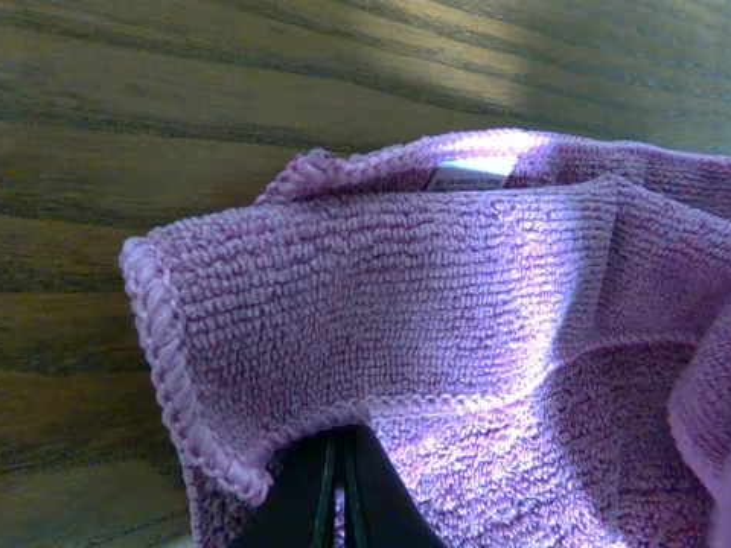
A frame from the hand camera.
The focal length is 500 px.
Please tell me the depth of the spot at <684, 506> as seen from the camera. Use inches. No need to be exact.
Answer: From where the picture was taken, the spot at <684, 506> is about 5 inches away.
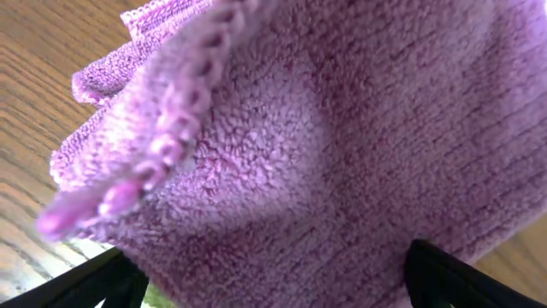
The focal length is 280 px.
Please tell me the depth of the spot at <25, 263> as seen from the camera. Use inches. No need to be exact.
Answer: From where the picture was taken, the spot at <25, 263> is about 6 inches away.
